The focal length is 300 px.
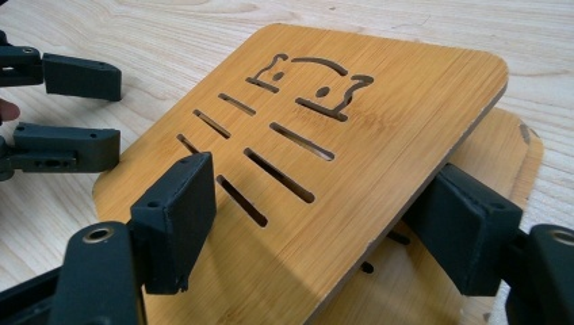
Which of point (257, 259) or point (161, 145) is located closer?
point (257, 259)

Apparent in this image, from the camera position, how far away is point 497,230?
6.1 centimetres

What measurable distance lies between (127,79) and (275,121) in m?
0.144

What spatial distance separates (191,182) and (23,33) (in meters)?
0.348

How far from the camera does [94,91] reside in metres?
0.189

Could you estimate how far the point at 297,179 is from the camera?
0.099 m

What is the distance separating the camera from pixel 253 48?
16.7cm

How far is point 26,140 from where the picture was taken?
126mm

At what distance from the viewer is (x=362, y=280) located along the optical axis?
10.1 cm

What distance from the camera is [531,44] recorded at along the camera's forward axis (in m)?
0.139

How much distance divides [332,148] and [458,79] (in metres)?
0.045

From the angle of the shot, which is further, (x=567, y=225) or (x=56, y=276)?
(x=567, y=225)

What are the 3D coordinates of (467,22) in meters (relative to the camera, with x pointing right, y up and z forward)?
(0.097, 0.075, 0.156)

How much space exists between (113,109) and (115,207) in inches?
4.00

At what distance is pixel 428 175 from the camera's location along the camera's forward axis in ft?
0.232

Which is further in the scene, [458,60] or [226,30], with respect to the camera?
[226,30]

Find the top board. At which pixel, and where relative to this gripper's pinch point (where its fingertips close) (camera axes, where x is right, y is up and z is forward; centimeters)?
(379, 136), offset (2.1, 1.5, -1.8)

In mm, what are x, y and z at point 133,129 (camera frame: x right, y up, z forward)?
(-94, 20, 179)
